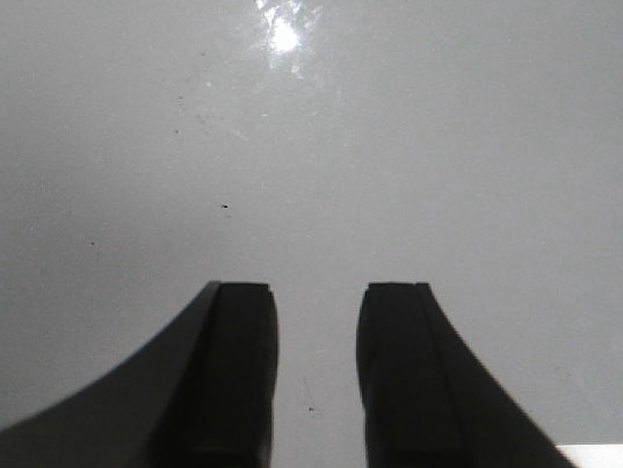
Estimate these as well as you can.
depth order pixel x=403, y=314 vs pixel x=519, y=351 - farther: Pixel x=519, y=351.
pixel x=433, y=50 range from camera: 32.0 cm.
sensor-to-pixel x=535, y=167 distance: 30.4 cm.
